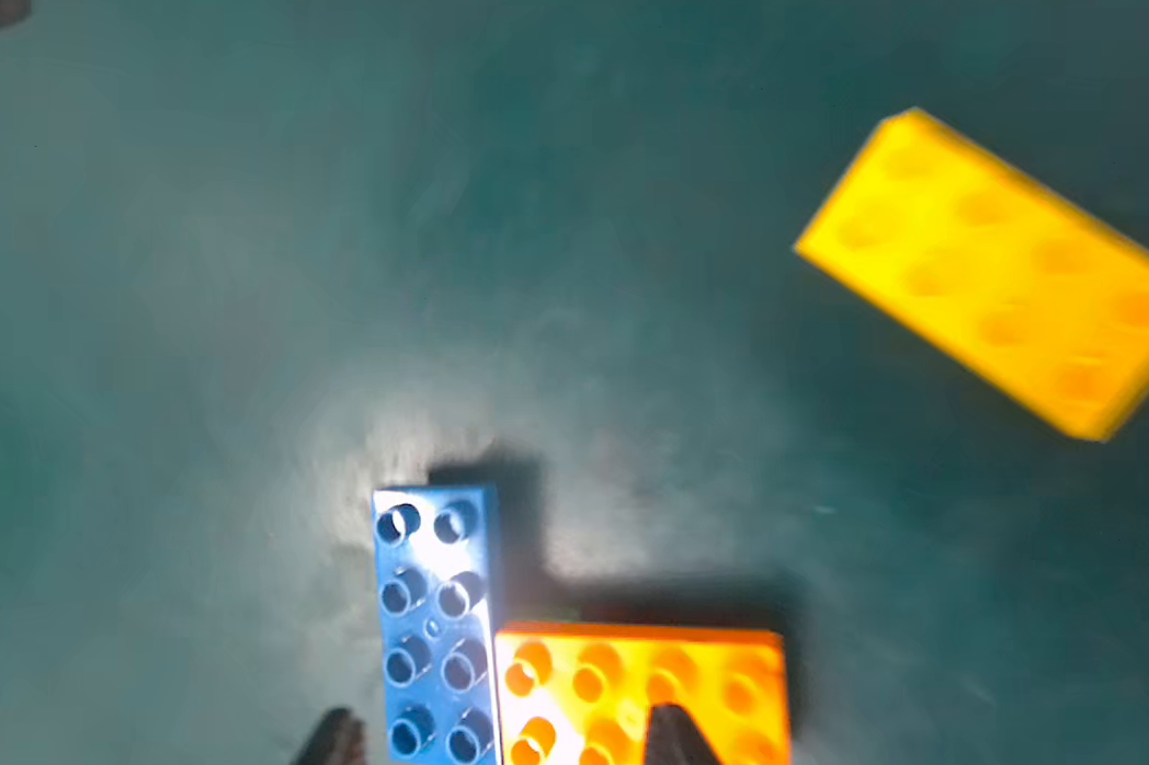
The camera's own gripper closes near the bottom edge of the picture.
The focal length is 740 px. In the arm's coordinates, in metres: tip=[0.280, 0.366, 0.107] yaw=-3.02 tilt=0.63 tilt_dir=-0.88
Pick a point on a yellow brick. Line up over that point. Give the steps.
Yellow brick: at (1065, 312)
Going straight down, the gripper lands at: (621, 577)
Error right in the image ≈ 0.091 m
Error up in the image ≈ 0.059 m
Image right, in the arm's axes = (cos(yaw), sin(yaw)) = (cos(-3.02), sin(-3.02)) = (-0.993, -0.121)
Image up, in the arm's axes = (-sin(yaw), cos(yaw)) = (0.121, -0.993)
Move = error right * image right + error up * image up = 0.091 * (-0.993, -0.121) + 0.059 * (0.121, -0.993) = (-0.083, -0.070) m
Target = tip + move = (0.280, 0.366) + (-0.083, -0.070) = (0.197, 0.296) m
Length of the move = sqrt((-0.083)^2 + (-0.070)^2) = 0.109 m
Already lined up (within 0.02 m)? 0.109 >= 0.02, so no
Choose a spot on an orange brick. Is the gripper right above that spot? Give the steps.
Orange brick: at (582, 683)
Going straight down, the gripper lands at: (621, 577)
Error right in the image ≈ -0.006 m
Error up in the image ≈ -0.019 m
Image right, in the arm's axes = (cos(yaw), sin(yaw)) = (cos(-3.02), sin(-3.02)) = (-0.993, -0.121)
Image up, in the arm's axes = (-sin(yaw), cos(yaw)) = (0.121, -0.993)
Move = error right * image right + error up * image up = -0.006 * (-0.993, -0.121) + (-0.019) * (0.121, -0.993) = (0.004, 0.020) m
Target = tip + move = (0.280, 0.366) + (0.004, 0.020) = (0.284, 0.386) m
Length of the move = sqrt(0.004^2 + 0.020^2) = 0.02040 m
Lined up (within 0.02 m)? 0.02040 >= 0.02, so no
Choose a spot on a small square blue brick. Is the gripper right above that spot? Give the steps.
Small square blue brick: at (436, 527)
Going straight down, the gripper lands at: (621, 577)
Error right in the image ≈ -0.044 m
Error up in the image ≈ 0.011 m
Image right, in the arm's axes = (cos(yaw), sin(yaw)) = (cos(-3.02), sin(-3.02)) = (-0.993, -0.121)
Image up, in the arm's axes = (-sin(yaw), cos(yaw)) = (0.121, -0.993)
Move = error right * image right + error up * image up = -0.044 * (-0.993, -0.121) + 0.011 * (0.121, -0.993) = (0.045, -0.006) m
Target = tip + move = (0.280, 0.366) + (0.045, -0.006) = (0.325, 0.360) m
Length of the move = sqrt(0.045^2 + (-0.006)^2) = 0.045 m
Lined up (within 0.02 m)? 0.045 >= 0.02, so no
